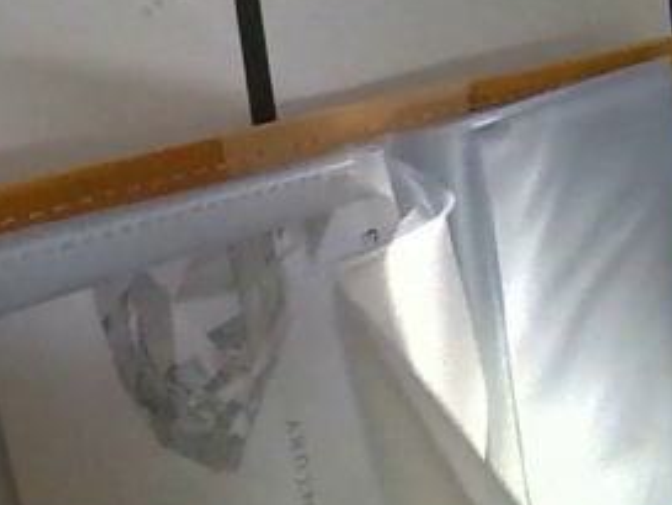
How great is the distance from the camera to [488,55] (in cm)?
14.8

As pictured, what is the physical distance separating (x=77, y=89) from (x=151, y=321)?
0.086 ft

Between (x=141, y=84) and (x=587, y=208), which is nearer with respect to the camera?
(x=141, y=84)

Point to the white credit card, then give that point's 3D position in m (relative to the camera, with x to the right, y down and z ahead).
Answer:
(114,434), at (-0.021, 0.017, 0.090)

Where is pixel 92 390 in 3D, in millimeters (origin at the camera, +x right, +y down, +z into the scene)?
(-23, 13, 89)

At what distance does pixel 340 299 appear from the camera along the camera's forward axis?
0.111 metres

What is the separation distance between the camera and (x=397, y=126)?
0.127m

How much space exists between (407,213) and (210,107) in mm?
27

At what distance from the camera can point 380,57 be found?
132mm

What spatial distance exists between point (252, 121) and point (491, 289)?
0.041 meters

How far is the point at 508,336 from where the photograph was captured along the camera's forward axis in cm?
13.8

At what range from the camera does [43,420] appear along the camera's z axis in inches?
3.37

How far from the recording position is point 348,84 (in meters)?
0.128

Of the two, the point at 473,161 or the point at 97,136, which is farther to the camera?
the point at 473,161

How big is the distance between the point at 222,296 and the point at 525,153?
0.058 m

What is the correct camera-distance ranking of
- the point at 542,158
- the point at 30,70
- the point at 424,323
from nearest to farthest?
the point at 30,70
the point at 424,323
the point at 542,158

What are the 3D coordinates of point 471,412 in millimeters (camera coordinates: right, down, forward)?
(17, 21, 131)

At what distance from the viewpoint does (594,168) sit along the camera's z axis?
152mm
